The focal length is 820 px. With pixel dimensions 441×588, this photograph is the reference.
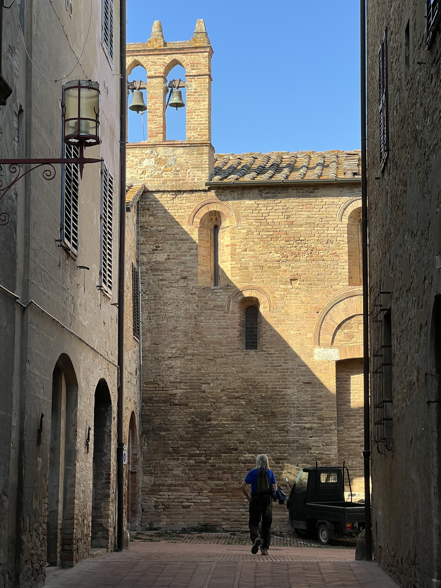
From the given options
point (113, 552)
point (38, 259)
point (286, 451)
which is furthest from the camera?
point (286, 451)

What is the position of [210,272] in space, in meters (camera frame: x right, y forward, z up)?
(-0.26, 20.73, 0.54)

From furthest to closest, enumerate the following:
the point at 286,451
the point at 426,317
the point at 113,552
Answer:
the point at 286,451
the point at 113,552
the point at 426,317

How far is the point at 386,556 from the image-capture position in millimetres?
10070

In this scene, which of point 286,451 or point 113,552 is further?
point 286,451

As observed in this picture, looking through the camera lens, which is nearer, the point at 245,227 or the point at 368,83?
the point at 368,83

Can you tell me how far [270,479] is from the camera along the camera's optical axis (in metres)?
11.6

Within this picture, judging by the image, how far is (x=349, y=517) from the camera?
53.2ft

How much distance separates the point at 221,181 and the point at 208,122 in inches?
70.8

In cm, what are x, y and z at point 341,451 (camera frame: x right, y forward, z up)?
(293, 1977, -381)

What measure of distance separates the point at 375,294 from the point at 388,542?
3708 millimetres

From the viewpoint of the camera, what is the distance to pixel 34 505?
27.9 feet

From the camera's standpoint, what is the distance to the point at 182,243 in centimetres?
2058

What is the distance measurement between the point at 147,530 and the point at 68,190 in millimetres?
11075

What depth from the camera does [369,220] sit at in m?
13.2

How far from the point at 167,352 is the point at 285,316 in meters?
3.03

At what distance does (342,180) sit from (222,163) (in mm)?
3801

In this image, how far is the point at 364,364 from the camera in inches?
533

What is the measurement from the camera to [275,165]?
2188 cm

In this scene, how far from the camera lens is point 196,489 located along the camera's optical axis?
64.1 ft

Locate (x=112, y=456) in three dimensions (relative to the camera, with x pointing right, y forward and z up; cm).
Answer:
(-177, 1341, -268)

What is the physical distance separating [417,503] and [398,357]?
214 centimetres

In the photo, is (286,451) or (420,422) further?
(286,451)
